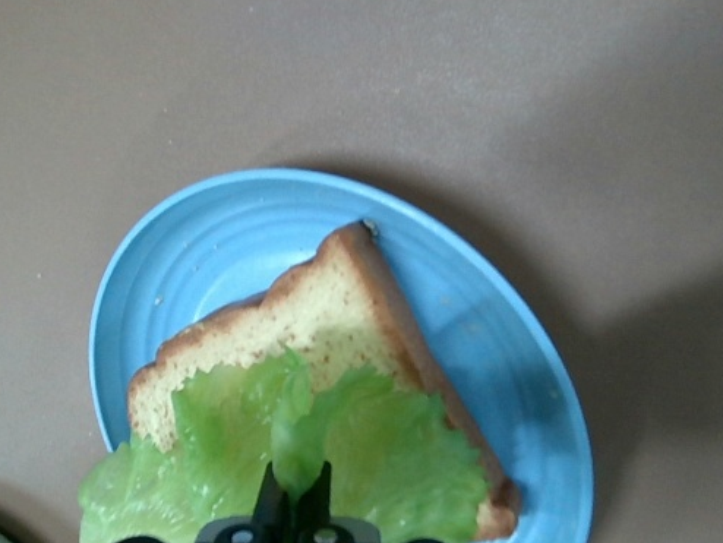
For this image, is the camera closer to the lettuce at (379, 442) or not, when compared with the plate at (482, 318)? Yes
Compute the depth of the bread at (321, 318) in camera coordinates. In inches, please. I'd say 7.4 inches.
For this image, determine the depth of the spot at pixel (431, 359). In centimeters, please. It's roughly 18.7 centimeters from the lens.
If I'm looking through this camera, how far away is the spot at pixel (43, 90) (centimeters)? Depth: 24.1 centimeters.
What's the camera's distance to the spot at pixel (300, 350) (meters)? Around 0.192 meters.
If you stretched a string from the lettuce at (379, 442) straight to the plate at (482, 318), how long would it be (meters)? Just about 0.055 meters.
